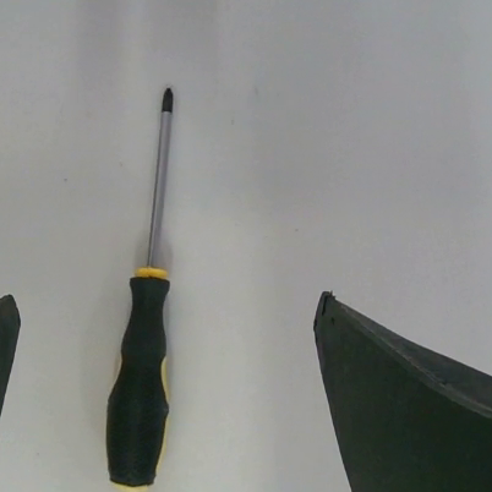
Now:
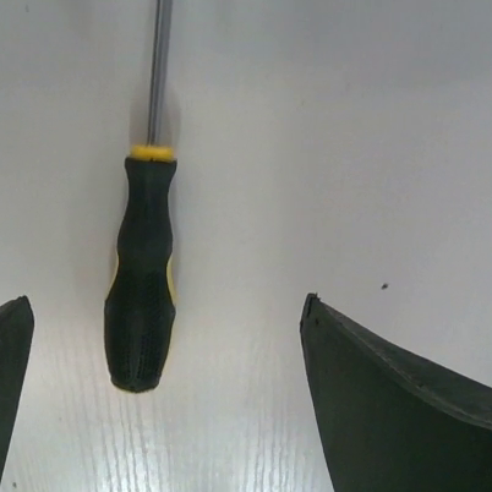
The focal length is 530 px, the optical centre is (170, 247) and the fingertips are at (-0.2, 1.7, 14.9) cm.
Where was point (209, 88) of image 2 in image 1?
[199, 229]
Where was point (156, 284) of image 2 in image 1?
[151, 378]
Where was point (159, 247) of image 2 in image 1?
[155, 347]
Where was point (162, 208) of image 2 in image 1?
[157, 317]
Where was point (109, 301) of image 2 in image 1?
[111, 399]
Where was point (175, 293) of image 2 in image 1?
[169, 393]
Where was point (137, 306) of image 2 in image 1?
[135, 396]
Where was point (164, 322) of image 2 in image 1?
[159, 414]
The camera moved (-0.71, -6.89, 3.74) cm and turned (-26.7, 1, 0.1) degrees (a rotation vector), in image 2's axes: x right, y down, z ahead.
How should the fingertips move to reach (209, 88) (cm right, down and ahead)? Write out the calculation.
In image 1: (199, 229)
Lens distortion: small
Without the rotation = (199, 229) rotated by (26.7, -1, -0.1) degrees = (193, -42)
Disparity in y = -42 − 88 = -130 px
Pixels from centre = -42 − 247 = -289 px
Depth = (focal length × move down − pixels from centre × move ahead) ÷ disparity = (530 × (-6.89) − (-289) × 3.74) ÷ (-130) = (-3651.7 − (-1080.86)) ÷ (-130) = -2570.84 ÷ (-130) = 19.8 cm
Right of the camera = (x − centre x) × depth ÷ focal length = (209 − 170) × 19.8 ÷ 530 = 1.5 cm
Down from the camera = (y − centre y) × depth ÷ focal length = (88 − 247) × 19.8 ÷ 530 = -5.9 cm
From the fingertips = (right, down, depth) − fingertips = (1.5, -5.9, 19.8) − (-0.2, 1.7, 14.9) = (1.7, -7.6, 4.9) cm
Between the fingers? no
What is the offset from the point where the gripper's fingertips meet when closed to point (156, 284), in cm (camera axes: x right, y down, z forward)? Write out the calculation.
In image 1: (151, 378)
Lens distortion: small
Without the rotation = (151, 378) rotated by (26.7, -1, -0.1) degrees = (142, 126)
Disparity in y = 126 − 284 = -158 px
Pixels from centre = 126 − 247 = -121 px
Depth = (focal length × move down − pixels from centre × move ahead) ÷ disparity = (530 × (-6.89) − (-121) × 3.74) ÷ (-158) = (-3651.7 − (-452.54)) ÷ (-158) = -3199.16 ÷ (-158) = 20.2 cm
Right of the camera = (x − centre x) × depth ÷ focal length = (156 − 170) × 20.2 ÷ 530 = -0.5 cm
Down from the camera = (y − centre y) × depth ÷ focal length = (284 − 247) × 20.2 ÷ 530 = 1.4 cm
From the fingertips = (right, down, depth) − fingertips = (-0.5, 1.4, 20.2) − (-0.2, 1.7, 14.9) = (-0.3, -0.3, 5.3) cm
Between the fingers? no
